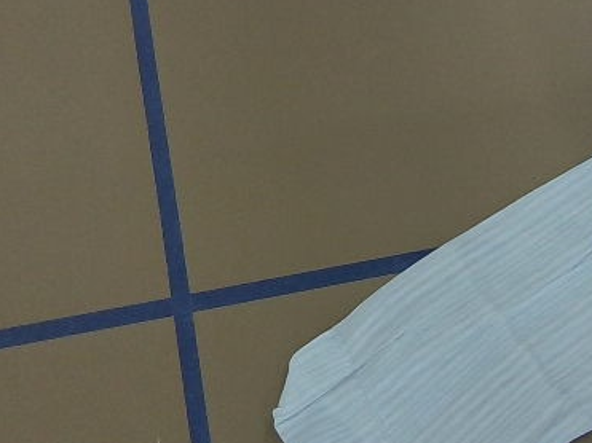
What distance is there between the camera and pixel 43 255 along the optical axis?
0.415 m

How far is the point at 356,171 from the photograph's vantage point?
1.368 feet

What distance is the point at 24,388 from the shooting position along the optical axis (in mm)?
403

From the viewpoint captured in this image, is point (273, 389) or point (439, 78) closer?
point (273, 389)

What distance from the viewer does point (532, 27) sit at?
0.429 meters

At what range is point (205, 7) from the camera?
0.439 metres

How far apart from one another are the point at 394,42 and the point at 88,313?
22.8cm

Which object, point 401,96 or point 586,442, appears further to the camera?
point 401,96

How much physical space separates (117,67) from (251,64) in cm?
7.6

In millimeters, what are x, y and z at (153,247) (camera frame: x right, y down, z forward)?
(-76, 14, 414)

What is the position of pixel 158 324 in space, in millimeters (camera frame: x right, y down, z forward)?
(-72, 54, 406)

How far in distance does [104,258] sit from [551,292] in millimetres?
243

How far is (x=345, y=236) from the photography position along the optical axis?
411 mm

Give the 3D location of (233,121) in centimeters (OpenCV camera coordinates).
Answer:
(-3.5, -5.7, 42.5)

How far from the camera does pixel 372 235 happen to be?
0.410 meters

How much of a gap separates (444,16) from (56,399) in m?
0.301

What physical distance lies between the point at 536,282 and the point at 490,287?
1.03 inches

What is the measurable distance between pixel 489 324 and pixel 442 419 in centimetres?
5.6

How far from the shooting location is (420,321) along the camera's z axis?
0.398 meters

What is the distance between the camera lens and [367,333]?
0.398 meters

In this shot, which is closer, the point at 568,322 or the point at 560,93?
the point at 568,322
